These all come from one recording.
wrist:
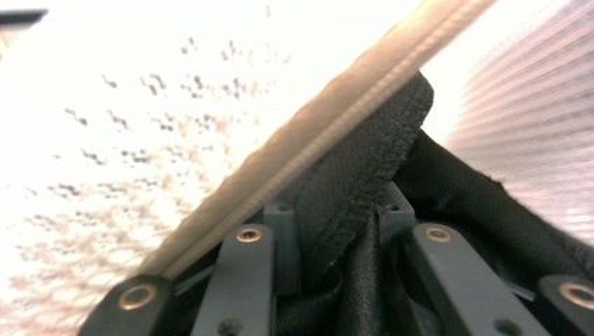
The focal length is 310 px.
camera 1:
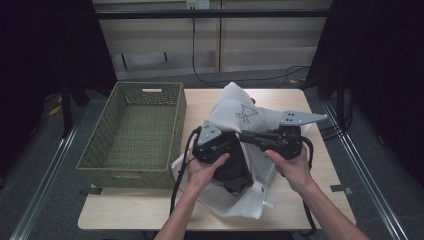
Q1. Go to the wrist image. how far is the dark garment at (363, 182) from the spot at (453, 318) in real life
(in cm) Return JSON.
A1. {"result_cm": 3.3}

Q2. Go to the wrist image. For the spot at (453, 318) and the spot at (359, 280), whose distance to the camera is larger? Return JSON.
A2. {"result": "spot at (359, 280)"}

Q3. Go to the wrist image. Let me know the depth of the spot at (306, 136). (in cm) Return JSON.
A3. {"result_cm": 7.2}

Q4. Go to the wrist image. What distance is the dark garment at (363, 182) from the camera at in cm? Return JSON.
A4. {"result_cm": 7.3}

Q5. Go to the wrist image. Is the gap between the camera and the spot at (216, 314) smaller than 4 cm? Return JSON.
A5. {"result": false}

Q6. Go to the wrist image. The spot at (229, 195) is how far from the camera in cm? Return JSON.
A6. {"result_cm": 9.2}

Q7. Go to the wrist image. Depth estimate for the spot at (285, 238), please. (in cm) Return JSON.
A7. {"result_cm": 7.7}

